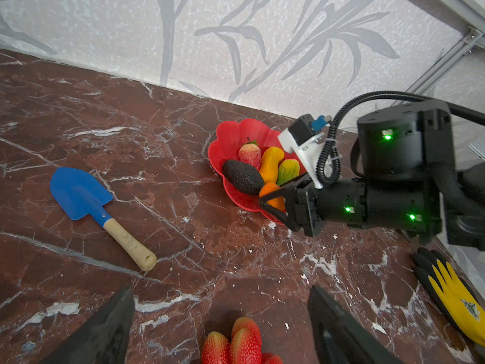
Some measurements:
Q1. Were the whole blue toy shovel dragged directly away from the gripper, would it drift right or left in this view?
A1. left

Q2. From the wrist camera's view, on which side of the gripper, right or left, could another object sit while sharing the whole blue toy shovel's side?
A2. left

